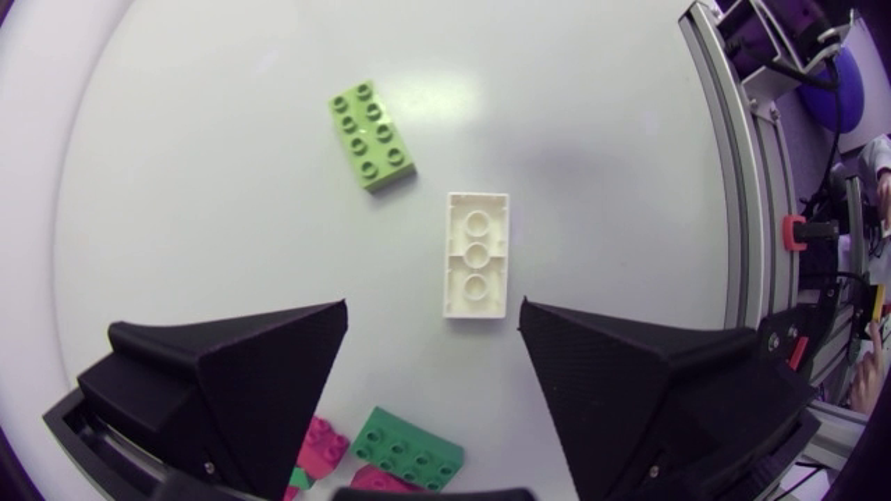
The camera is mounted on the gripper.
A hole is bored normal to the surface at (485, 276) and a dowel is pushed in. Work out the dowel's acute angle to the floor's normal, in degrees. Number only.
7
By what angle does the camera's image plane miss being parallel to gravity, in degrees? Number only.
88
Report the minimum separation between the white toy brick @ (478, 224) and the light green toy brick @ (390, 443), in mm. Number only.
71
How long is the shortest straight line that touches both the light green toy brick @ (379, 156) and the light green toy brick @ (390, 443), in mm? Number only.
126
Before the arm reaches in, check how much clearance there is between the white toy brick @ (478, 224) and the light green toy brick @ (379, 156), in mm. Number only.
25
